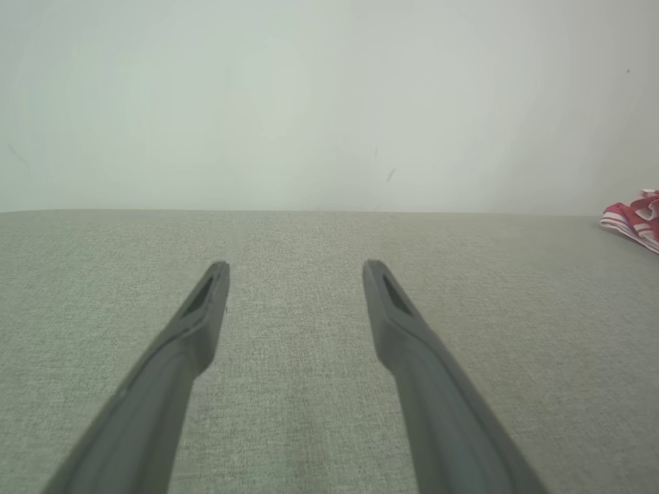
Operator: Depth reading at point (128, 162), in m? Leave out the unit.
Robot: 0.479
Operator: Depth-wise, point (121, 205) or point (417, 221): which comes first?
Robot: point (417, 221)
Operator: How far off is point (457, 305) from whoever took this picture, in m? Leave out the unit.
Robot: 0.269
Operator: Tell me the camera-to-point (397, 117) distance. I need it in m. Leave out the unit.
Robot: 0.549
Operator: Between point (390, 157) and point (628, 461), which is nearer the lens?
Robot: point (628, 461)
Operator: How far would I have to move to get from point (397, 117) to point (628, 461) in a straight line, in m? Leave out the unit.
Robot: 0.492
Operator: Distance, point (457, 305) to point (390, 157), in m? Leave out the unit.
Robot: 0.365
